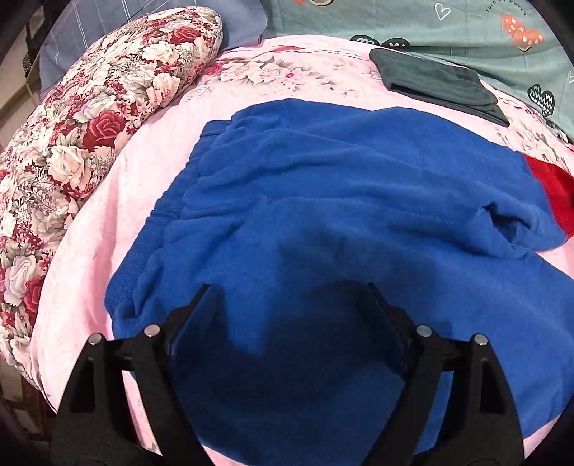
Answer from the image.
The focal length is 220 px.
Q: Find the folded dark grey garment and give the pixel.
A: (437,82)
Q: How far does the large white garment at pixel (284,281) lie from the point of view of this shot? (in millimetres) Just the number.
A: not in the image
Q: Work out how far the spot at pixel (272,342) is from the camera's viewpoint. (in millimetres) Just the number.
A: 98
Q: Quick one: the spot at pixel (128,292) or the spot at pixel (250,416), which is farther out from the camera?
A: spot at pixel (128,292)
